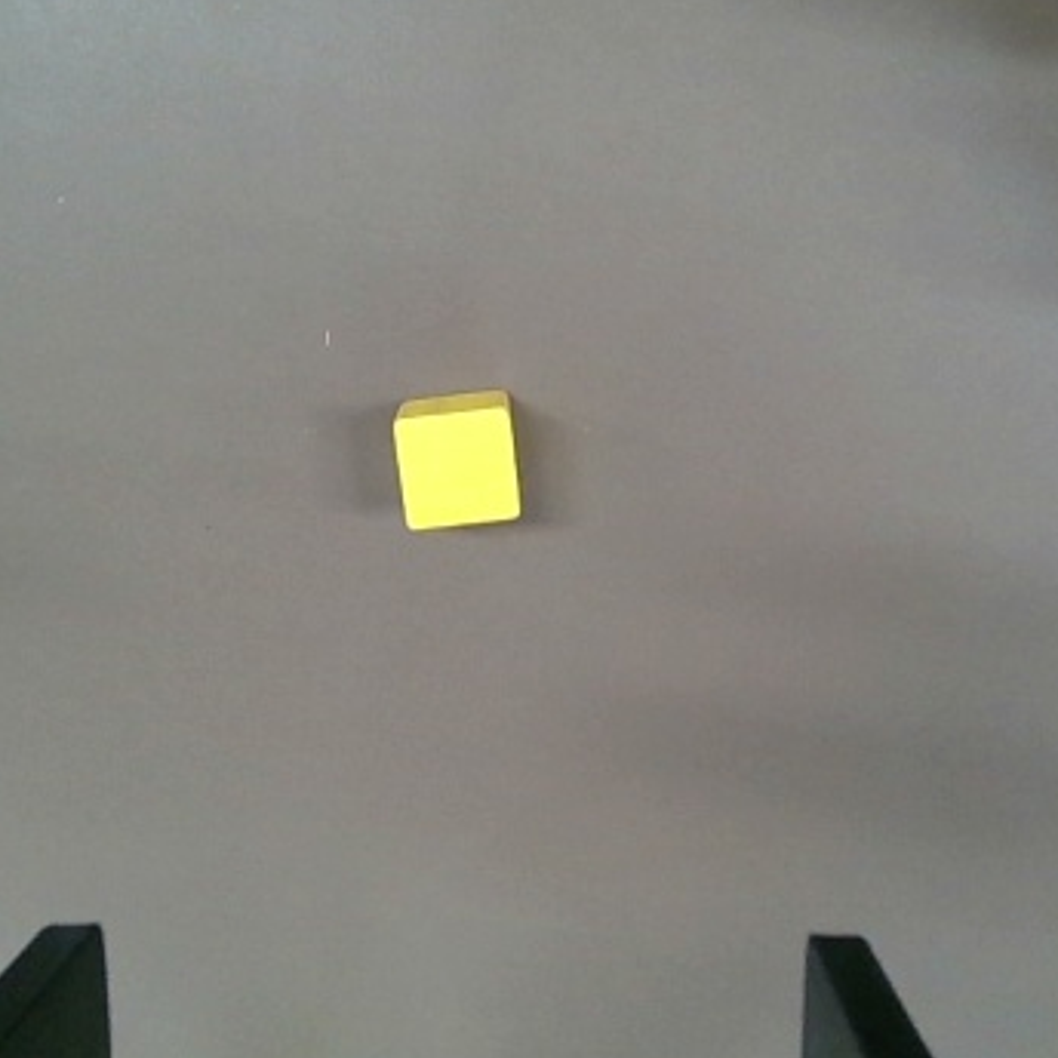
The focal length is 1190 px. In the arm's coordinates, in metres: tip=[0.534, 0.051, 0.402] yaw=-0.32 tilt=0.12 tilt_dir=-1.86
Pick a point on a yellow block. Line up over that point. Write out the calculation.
Yellow block: at (453, 441)
Where the gripper would land: (508, 475)
Gap right in the picture ≈ -0.023 m
Gap up in the picture ≈ 0.016 m
Picture right, in the arm's axes = (cos(yaw), sin(yaw)) = (cos(-0.32), sin(-0.32)) = (0.949, -0.315)
Picture up, in the arm's axes = (-sin(yaw), cos(yaw)) = (0.315, 0.949)
Move = gap right × picture right + gap up × picture up = -0.023 × (0.949, -0.315) + 0.016 × (0.315, 0.949) = (-0.017, 0.022) m
Target = tip + move = (0.534, 0.051) + (-0.017, 0.022) = (0.517, 0.073) m
Distance to move = √((-0.017)² + 0.022²) = 0.028 m
Lined up before the move (within 0.02 m)? 0.028 ≥ 0.02, so no
